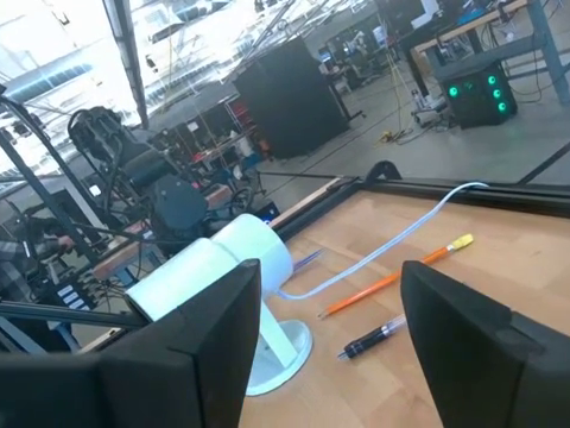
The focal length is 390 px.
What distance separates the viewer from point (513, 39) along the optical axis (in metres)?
2.849

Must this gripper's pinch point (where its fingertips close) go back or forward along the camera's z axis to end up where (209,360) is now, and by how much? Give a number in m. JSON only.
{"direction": "back", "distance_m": 0.045}

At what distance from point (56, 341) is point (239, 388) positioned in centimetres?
225.8

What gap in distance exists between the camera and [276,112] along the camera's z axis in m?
4.308

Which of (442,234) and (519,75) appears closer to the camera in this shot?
(442,234)

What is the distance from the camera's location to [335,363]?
1.252 feet

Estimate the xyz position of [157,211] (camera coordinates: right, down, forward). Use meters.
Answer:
(-0.173, -0.004, 0.527)

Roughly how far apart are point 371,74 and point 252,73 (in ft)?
4.530

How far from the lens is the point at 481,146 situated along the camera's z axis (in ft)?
9.291

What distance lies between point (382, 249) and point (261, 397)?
250 mm

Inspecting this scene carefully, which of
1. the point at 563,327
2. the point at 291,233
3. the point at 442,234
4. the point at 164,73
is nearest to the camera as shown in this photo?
the point at 563,327

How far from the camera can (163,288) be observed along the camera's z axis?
1.163 feet

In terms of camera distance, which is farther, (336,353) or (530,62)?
(530,62)

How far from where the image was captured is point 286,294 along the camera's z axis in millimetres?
563

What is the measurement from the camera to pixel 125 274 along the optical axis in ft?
6.328

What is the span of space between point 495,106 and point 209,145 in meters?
2.834

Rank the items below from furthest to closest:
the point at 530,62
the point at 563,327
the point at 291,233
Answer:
the point at 530,62
the point at 291,233
the point at 563,327

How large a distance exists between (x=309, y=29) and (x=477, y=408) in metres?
4.754

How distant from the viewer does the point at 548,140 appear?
2360 mm

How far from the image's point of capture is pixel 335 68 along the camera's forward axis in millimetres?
4410

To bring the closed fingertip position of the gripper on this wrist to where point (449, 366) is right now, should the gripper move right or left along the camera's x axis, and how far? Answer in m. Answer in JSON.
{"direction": "right", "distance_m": 0.021}

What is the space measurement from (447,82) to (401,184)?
3.126m

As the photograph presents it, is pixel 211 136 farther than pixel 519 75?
Yes

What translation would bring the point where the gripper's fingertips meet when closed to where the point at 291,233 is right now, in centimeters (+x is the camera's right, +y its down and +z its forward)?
(-0.1, 2.2, 67.5)

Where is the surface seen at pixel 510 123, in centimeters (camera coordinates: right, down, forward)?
(178.3, -72.0, 294.4)

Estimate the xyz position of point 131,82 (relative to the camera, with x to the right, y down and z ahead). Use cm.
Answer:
(-158.2, -135.4, 398.6)

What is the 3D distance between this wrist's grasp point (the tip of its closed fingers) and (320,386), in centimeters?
29.6
